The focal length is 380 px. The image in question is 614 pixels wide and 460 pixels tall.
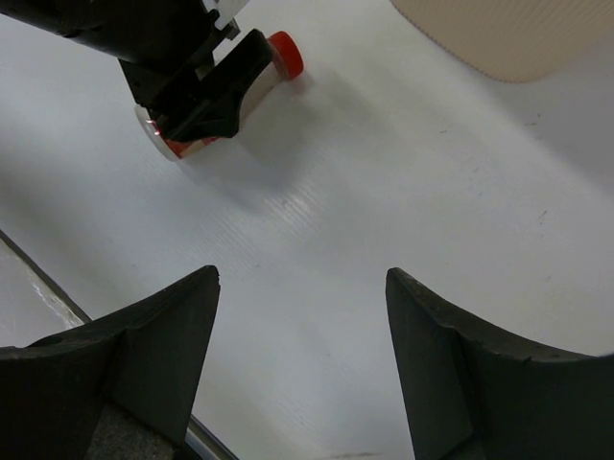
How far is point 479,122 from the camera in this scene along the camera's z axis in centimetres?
34.3

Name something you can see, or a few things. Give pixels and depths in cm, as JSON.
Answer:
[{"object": "red-capped bottle", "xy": [284, 56], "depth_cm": 32.5}, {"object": "bin", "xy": [508, 34], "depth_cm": 28.9}]

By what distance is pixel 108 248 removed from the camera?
346 mm

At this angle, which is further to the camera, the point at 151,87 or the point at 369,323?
the point at 369,323

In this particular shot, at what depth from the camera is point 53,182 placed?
1.164ft

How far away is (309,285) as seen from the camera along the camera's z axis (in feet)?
1.10

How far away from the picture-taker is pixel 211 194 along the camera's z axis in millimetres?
347

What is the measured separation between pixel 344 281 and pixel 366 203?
7.2cm

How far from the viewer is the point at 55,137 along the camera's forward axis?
36.0 centimetres

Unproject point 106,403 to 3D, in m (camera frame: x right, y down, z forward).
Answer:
(-0.040, 0.034, 0.072)

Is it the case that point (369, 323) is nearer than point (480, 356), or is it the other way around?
point (480, 356)

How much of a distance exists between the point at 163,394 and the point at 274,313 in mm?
237

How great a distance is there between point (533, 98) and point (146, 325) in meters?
0.38

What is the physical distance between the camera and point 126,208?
349 millimetres

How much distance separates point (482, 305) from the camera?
12.82 inches

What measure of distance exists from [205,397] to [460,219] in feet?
0.90

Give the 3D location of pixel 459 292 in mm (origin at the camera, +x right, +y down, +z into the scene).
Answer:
(125, 57, 328)

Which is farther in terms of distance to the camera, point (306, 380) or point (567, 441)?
point (306, 380)
